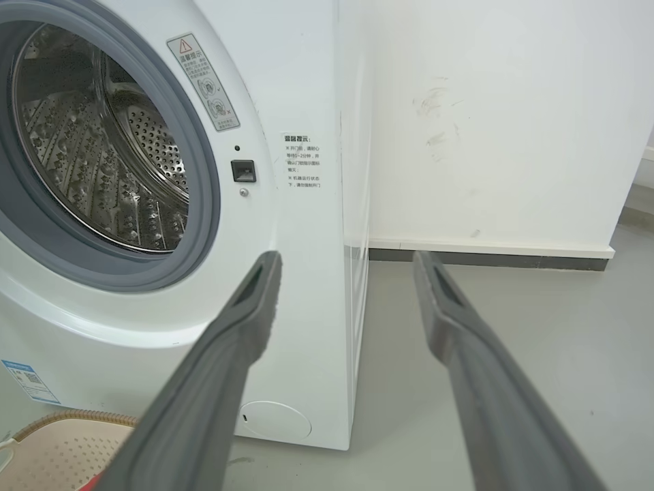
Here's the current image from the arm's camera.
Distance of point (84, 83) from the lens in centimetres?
Approx. 62.3 centimeters.
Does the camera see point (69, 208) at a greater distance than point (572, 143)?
Nope.
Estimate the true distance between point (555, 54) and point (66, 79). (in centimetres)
Approx. 96.9 centimeters.
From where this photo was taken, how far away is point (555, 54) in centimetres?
Approx. 69.8 centimeters.
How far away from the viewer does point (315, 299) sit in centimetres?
Approx. 38.0 centimeters.
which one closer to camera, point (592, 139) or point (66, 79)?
Point (66, 79).
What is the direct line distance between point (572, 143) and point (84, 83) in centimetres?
Approx. 106.0 centimeters.
